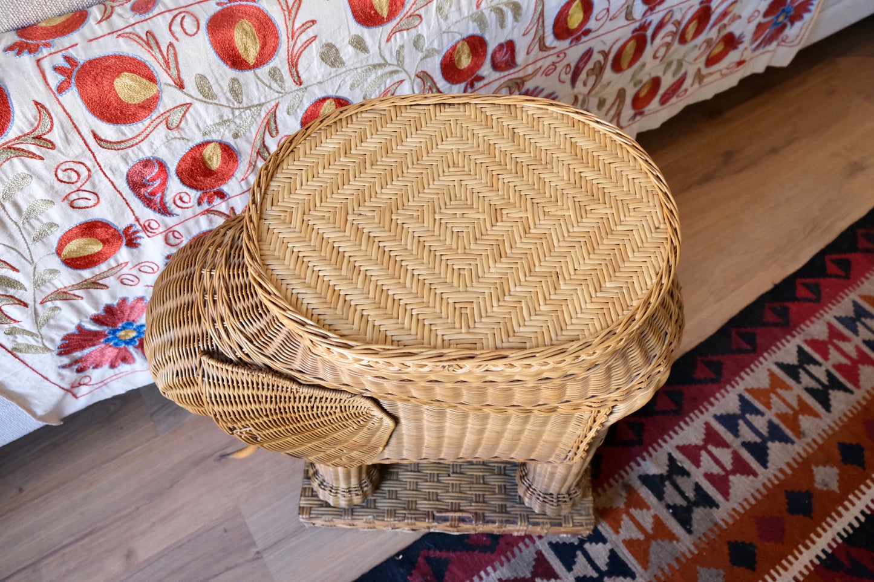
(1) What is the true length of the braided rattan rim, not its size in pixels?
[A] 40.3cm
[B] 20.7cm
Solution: [A]
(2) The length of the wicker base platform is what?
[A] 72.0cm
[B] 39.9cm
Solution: [B]
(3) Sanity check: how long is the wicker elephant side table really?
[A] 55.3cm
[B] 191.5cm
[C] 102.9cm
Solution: [A]
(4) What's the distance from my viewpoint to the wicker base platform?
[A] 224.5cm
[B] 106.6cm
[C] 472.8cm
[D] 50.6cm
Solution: [B]
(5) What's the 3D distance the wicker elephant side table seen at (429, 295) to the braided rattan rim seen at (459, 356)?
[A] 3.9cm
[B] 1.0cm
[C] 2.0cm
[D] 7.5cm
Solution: [D]
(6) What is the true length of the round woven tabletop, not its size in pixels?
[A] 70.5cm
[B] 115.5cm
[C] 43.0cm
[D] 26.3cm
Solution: [C]
